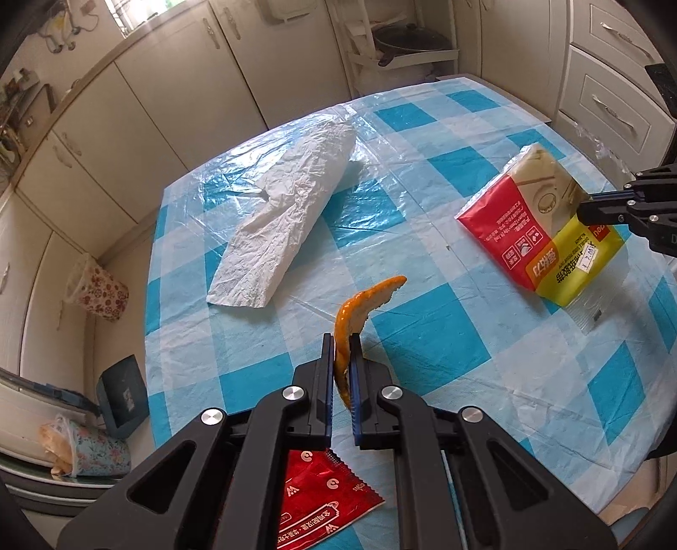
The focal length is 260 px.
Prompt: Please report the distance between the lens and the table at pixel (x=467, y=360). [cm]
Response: about 13.2 cm

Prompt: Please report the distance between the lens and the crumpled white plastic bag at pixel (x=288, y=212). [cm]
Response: about 19.5 cm

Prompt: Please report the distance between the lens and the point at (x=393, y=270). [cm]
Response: about 17.1 cm

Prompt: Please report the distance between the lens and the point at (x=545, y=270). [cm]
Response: about 13.0 cm

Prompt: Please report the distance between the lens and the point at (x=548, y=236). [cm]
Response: about 13.3 cm

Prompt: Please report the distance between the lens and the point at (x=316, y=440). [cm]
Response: about 6.2 cm

